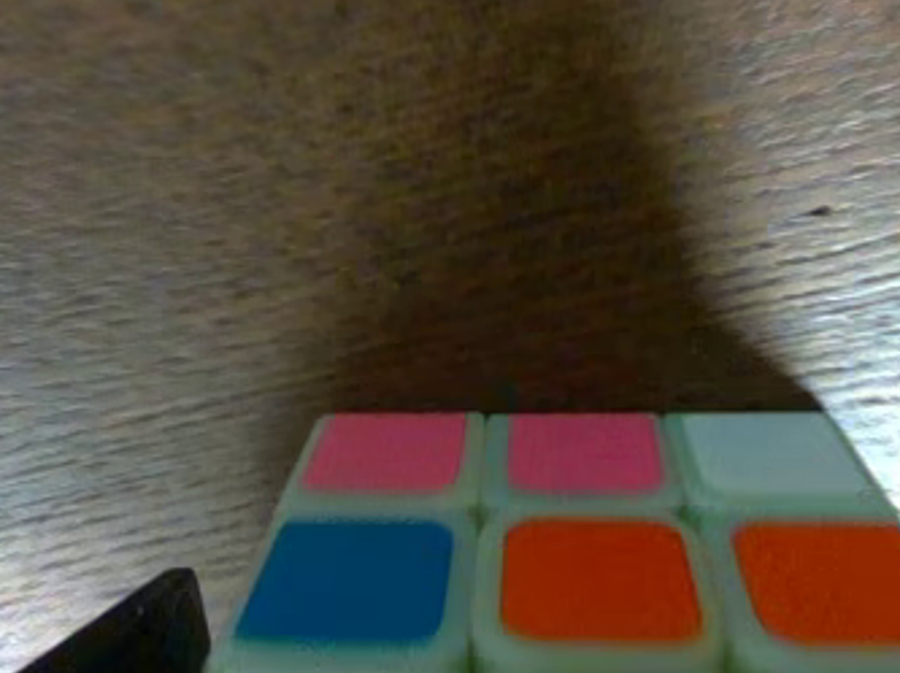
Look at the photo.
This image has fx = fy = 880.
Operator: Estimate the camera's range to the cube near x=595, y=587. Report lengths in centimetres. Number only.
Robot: 6.9
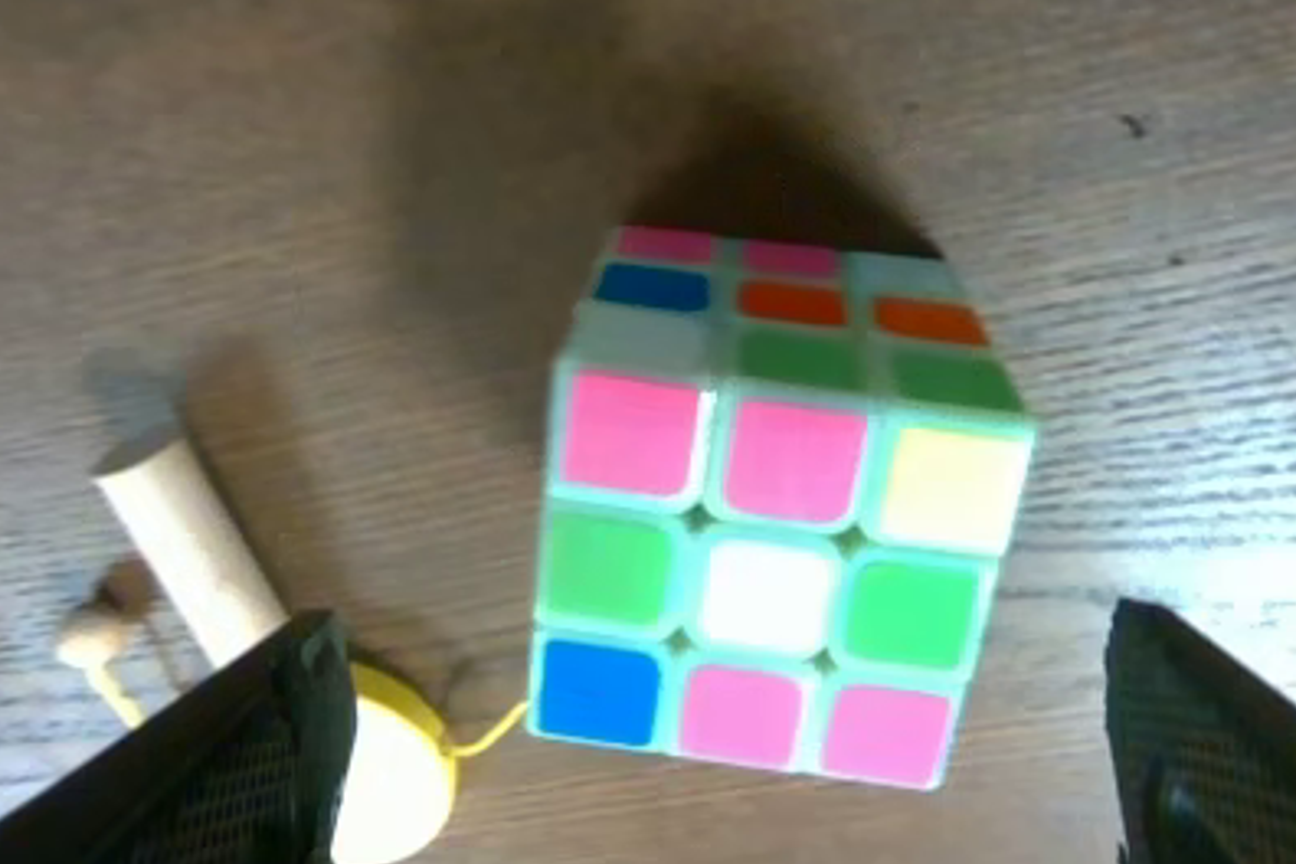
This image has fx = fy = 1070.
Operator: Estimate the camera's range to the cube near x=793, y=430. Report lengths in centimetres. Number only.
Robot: 12.5
